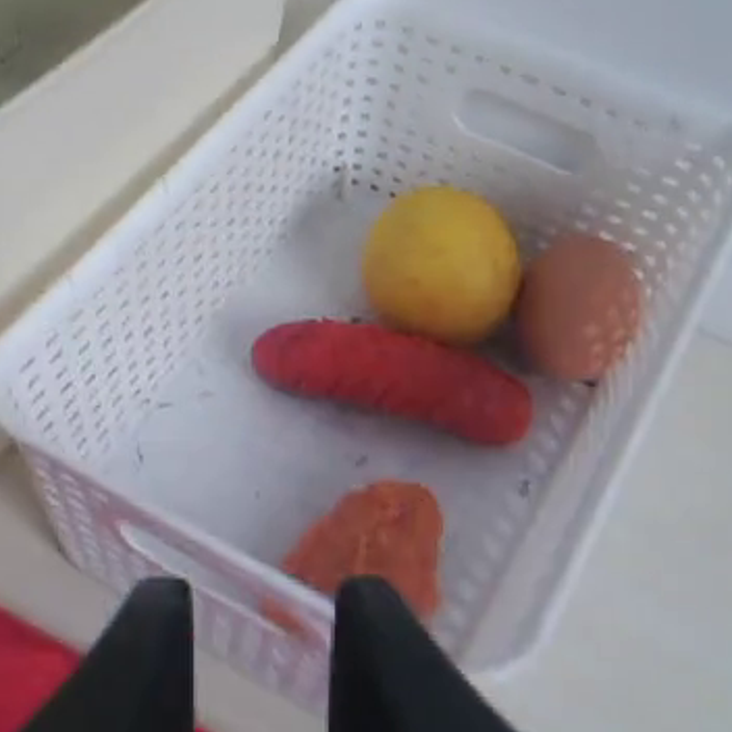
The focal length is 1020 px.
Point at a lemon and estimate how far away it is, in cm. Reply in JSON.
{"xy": [437, 263], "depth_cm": 33.7}
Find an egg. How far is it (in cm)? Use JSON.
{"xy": [579, 306], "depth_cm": 34.0}
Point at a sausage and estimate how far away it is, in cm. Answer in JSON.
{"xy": [394, 381], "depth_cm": 33.3}
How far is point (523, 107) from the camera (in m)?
0.352
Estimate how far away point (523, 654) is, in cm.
21.4
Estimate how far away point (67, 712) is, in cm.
8.6
